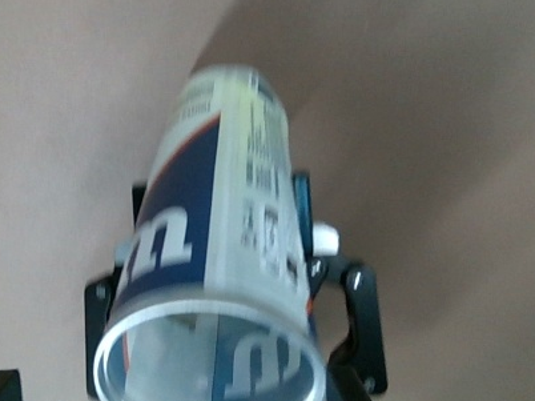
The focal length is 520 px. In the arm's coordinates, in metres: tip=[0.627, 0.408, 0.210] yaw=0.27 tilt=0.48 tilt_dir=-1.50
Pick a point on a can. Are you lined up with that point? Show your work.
Can: at (220, 268)
Going straight down, the gripper lands at: (220, 101)
Error right in the image ≈ 0.011 m
Error up in the image ≈ 0.019 m, ignoring height (the point only appears below the landing spot because of the viewpoint)
Image right, in the arm's axes = (cos(yaw), sin(yaw)) = (cos(0.27), sin(0.27)) = (0.964, 0.267)
Image up, in the arm's axes = (-sin(yaw), cos(yaw)) = (-0.267, 0.964)
Move = error right · image right + error up · image up = 0.011 · (0.964, 0.267) + 0.019 · (-0.267, 0.964) = (0.006, 0.021) m
Target = tip + move = (0.627, 0.408) + (0.006, 0.021) = (0.633, 0.429) m
Distance to move = √(0.006² + 0.021²) = 0.022 m
Lined up (within 0.02 m)? 0.022 ≥ 0.02, so no
